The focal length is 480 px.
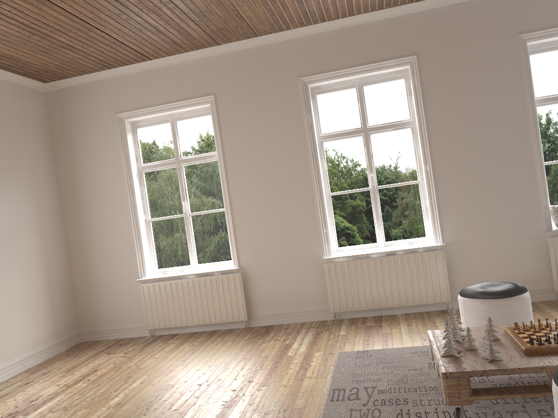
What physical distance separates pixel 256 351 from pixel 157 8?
312 cm

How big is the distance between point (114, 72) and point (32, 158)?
1.33 meters

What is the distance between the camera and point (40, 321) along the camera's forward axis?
5175mm

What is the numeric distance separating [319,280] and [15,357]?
10.3 feet

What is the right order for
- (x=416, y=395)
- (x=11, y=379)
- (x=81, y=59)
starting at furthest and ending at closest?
(x=81, y=59) > (x=11, y=379) > (x=416, y=395)

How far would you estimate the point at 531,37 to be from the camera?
15.4 ft

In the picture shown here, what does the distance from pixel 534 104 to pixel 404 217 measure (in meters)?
1.67

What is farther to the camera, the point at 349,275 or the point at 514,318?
the point at 349,275

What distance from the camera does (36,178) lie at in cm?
543

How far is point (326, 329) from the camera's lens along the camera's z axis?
4788 millimetres

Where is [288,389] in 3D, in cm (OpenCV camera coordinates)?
(7, 126, 337)

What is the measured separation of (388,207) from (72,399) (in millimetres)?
3477

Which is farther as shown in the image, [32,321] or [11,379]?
[32,321]

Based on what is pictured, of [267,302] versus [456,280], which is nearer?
[456,280]

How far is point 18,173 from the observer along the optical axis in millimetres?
5160

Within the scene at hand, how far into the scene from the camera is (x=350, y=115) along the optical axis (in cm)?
525

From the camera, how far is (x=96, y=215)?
569cm

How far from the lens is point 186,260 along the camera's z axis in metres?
5.70

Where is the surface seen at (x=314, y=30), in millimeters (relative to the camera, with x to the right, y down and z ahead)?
(373, -1871, 5050)

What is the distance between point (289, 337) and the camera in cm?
470

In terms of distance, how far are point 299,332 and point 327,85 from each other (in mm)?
2634

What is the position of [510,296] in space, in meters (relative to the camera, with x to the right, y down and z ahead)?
(1.68, 0.64, 3.51)

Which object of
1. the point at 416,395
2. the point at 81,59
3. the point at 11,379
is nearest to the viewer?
the point at 416,395
